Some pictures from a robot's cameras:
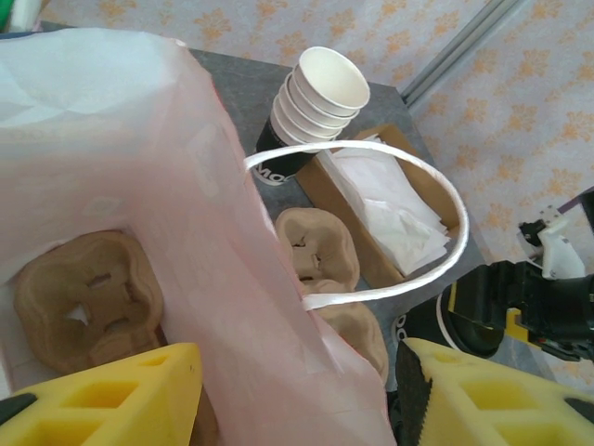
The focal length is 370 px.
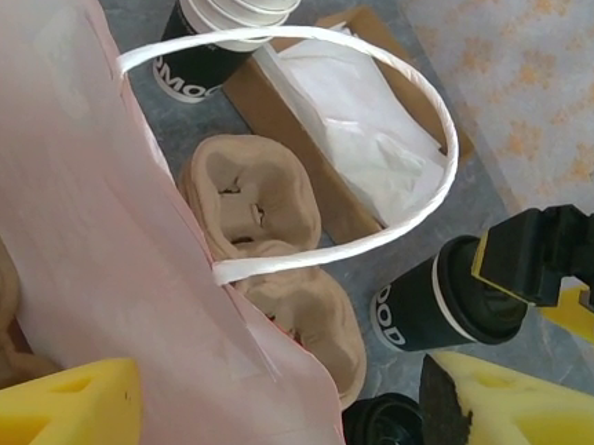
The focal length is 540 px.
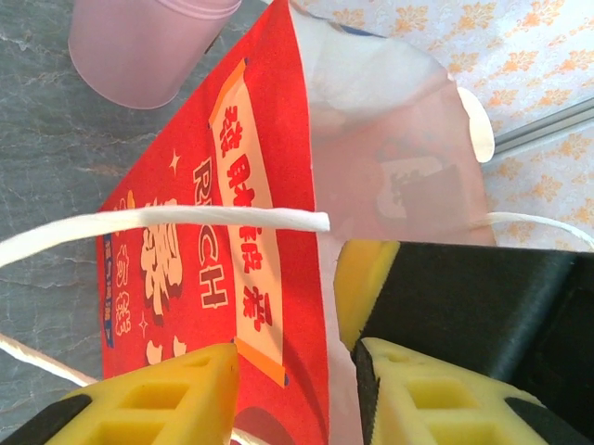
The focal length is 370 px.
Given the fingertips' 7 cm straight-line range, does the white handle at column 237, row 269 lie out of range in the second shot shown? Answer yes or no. No
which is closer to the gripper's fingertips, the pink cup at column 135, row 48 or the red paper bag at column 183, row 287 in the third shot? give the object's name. red paper bag
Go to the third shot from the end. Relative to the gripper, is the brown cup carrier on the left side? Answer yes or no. Yes
